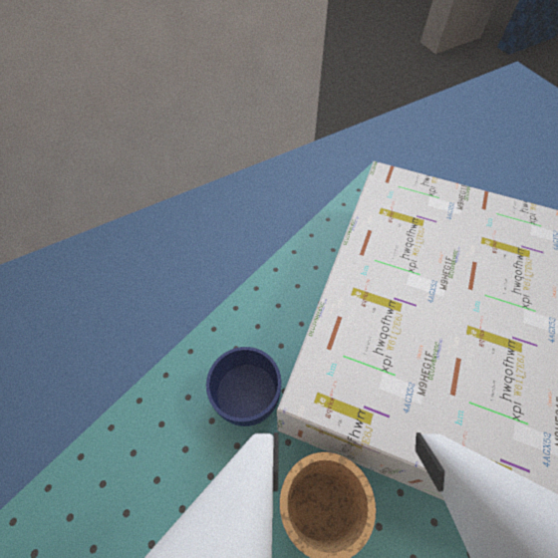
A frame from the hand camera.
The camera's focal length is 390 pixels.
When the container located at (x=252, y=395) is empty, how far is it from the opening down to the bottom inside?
about 18 millimetres
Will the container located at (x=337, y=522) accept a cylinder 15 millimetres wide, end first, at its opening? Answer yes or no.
yes
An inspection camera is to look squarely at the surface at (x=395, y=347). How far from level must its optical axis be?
about 90°
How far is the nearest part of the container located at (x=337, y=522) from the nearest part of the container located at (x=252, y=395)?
about 25 millimetres
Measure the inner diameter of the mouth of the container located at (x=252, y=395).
about 31 millimetres
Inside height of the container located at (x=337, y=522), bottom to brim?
about 34 millimetres
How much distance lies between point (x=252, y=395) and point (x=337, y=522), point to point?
about 65 millimetres
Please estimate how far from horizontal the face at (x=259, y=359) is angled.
about 86°
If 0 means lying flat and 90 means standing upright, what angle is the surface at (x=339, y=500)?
about 0°
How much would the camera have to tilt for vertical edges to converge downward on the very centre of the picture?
about 31°
